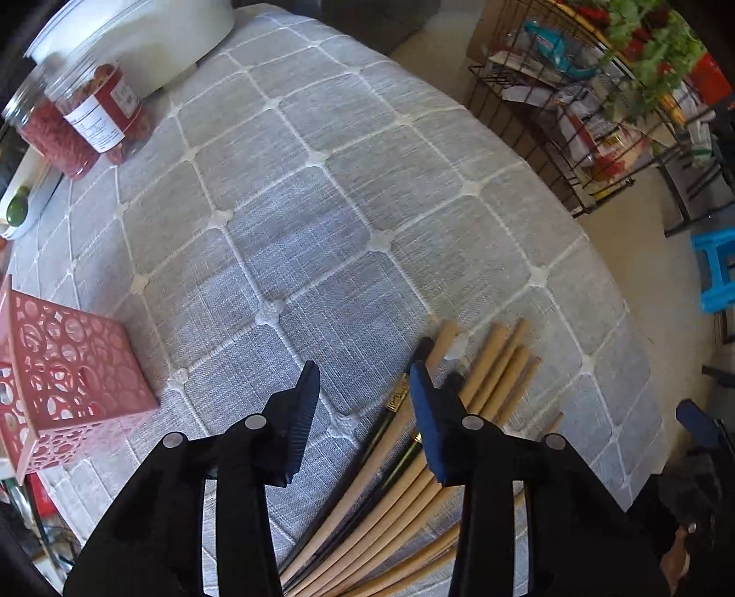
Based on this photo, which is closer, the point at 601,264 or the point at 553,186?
the point at 601,264

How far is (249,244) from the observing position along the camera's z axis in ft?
0.50

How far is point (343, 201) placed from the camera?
6.24 inches

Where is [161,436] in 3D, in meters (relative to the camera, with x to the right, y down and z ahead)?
(-0.130, 0.086, 0.128)

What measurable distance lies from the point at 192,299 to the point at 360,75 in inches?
8.28

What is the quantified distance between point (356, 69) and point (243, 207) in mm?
154

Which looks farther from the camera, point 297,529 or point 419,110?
point 419,110

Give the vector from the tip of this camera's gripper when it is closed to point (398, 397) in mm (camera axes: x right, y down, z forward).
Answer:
(16, 15, 8)

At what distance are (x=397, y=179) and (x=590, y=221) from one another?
682 mm

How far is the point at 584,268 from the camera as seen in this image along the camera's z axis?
0.515ft

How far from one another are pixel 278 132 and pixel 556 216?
206 mm

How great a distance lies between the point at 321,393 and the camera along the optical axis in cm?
14.0

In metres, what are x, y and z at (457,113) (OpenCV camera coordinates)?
(0.070, -0.146, 0.178)

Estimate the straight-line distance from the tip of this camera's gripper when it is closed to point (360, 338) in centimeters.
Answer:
2.2

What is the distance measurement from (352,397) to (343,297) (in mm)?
52

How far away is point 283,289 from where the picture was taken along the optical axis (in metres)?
0.15

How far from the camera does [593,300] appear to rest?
153 mm

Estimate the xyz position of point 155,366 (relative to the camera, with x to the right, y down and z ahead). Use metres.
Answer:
(-0.130, 0.041, 0.136)

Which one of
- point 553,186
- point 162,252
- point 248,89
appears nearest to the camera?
point 162,252

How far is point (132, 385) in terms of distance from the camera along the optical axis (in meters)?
0.12

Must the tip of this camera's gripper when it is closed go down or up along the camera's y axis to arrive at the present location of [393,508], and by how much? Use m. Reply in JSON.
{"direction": "down", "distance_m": 0.080}

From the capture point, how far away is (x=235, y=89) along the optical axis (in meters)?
0.17

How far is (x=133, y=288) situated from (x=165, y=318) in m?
0.04

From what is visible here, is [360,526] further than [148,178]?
No

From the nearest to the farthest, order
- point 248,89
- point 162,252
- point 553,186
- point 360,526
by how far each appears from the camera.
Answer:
point 360,526, point 162,252, point 248,89, point 553,186

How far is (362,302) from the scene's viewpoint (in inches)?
5.87

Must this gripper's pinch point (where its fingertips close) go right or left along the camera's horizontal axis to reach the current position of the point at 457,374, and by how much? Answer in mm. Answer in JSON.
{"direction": "right", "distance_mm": 48}
